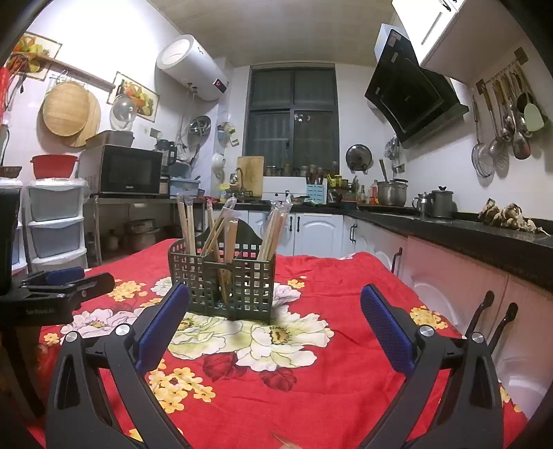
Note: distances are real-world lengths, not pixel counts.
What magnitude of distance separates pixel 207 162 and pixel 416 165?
6.649 feet

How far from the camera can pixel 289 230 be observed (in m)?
1.811

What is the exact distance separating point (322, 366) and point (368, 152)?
7.583ft

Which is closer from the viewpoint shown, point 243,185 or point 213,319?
point 213,319

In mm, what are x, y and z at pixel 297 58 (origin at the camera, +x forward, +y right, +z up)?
(2137, 295, 2213)

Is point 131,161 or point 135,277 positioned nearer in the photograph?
point 135,277

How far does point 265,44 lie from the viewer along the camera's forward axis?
6.148 ft

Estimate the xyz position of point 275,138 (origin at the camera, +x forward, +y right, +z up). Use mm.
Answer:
(2474, 4, 1089)

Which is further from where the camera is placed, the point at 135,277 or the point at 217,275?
the point at 135,277

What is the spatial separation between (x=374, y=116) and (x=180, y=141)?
218.9 centimetres

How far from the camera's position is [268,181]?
7.800 feet

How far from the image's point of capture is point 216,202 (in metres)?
1.923

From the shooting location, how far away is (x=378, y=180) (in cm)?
210.2

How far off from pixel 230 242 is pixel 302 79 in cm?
284.9

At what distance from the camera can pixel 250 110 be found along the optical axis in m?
2.453

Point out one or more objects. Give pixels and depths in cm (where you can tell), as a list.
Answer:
- dark green lattice utensil basket (225, 283): 32.3 cm
- black counter (467, 231)

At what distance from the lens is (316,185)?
7.387ft

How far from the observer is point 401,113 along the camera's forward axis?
1.203 m
